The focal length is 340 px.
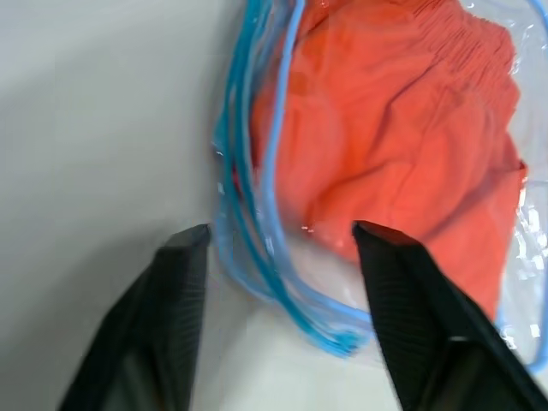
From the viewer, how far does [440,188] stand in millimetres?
154

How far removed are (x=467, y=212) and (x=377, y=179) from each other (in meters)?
0.06

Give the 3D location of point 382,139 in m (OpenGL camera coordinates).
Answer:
(0.047, 0.027, -0.141)

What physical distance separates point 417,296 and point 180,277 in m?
0.05

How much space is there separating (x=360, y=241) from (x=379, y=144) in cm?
6.0

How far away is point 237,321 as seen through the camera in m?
0.12

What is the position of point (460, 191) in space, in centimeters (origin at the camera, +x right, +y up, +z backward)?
(9.1, 0.7, -16.0)

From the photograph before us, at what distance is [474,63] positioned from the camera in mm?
187

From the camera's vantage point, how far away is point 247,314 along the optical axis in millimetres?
120

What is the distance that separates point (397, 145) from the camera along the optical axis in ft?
0.48

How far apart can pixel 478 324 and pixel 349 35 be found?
12.0 centimetres

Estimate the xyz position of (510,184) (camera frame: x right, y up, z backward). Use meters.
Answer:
(0.131, 0.011, -0.181)

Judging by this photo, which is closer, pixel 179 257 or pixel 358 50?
pixel 179 257

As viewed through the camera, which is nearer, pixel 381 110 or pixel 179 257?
pixel 179 257

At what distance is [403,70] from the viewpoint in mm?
157

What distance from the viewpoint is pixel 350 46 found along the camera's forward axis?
0.14 meters

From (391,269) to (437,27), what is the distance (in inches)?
6.24

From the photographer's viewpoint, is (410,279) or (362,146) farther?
(362,146)

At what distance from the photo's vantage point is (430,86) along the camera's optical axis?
6.48 inches

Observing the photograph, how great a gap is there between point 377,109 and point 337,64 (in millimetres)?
26

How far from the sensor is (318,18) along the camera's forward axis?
13.4 centimetres
